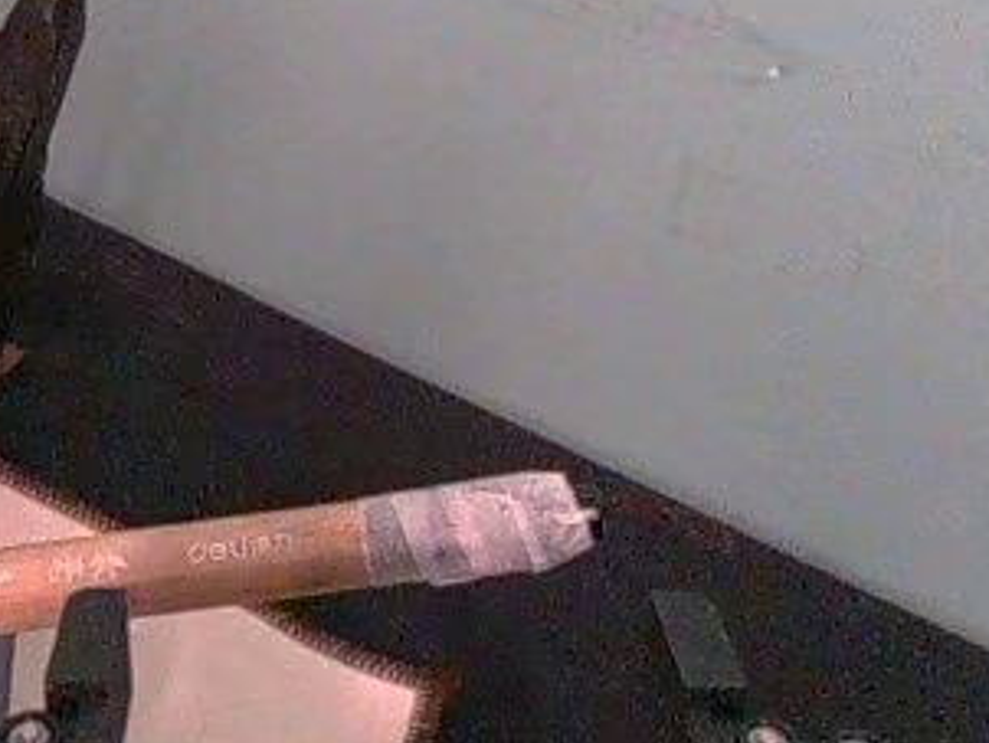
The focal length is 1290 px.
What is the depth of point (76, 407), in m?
0.388
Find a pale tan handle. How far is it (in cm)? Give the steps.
Pixel: (522, 518)
Opposite edges: (209, 521), (219, 603)
Apparent span = sqrt((219 - 209)^2 + (603 - 521)^2) = 83 px
Physical span ≈ 1.2 cm
Distance from the camera = focal length * physical span / apparent span = 1290 * 1.2 / 83 = 18.7 cm
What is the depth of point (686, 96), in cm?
42.0
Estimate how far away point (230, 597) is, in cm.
19.4
